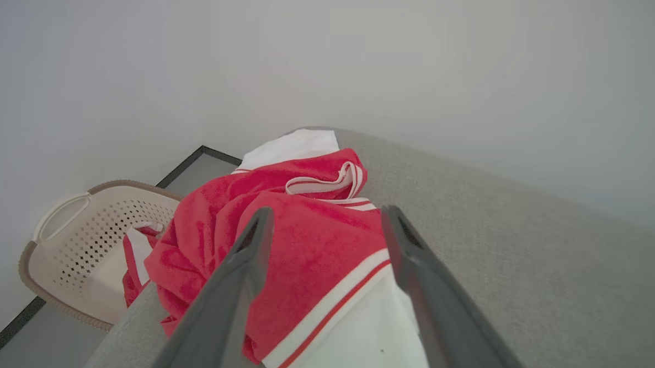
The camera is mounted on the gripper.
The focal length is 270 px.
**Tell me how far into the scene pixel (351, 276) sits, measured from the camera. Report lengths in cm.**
18.0

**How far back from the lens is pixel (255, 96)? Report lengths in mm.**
596

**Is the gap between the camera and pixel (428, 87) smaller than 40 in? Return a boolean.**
True

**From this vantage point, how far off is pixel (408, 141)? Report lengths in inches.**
20.1

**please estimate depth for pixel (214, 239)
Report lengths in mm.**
213

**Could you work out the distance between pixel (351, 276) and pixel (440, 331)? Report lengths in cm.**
12.2

